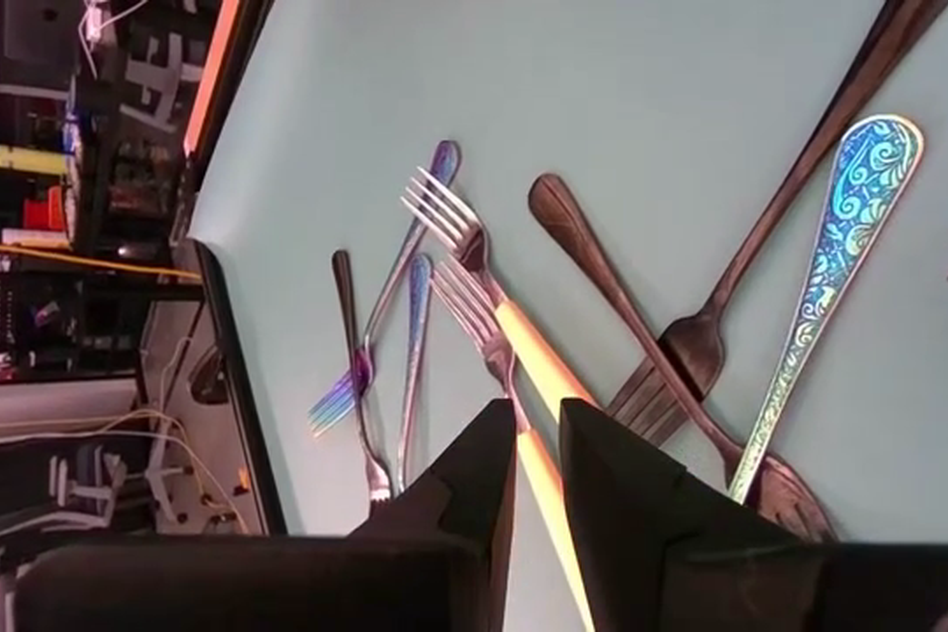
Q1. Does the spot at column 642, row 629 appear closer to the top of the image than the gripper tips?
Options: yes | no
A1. no

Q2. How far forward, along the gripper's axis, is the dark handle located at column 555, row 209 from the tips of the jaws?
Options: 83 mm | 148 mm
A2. 148 mm

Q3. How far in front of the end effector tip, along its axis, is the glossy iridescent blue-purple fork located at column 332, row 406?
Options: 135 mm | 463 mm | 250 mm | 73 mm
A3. 250 mm

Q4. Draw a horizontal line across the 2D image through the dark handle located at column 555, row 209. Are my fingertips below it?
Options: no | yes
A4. yes

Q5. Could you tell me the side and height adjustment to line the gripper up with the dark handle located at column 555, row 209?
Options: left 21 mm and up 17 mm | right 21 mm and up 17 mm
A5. right 21 mm and up 17 mm

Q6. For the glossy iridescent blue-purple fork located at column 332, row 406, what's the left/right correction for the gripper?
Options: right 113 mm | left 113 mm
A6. left 113 mm

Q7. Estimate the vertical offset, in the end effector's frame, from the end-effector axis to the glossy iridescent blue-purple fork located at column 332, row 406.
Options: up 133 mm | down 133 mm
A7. down 133 mm

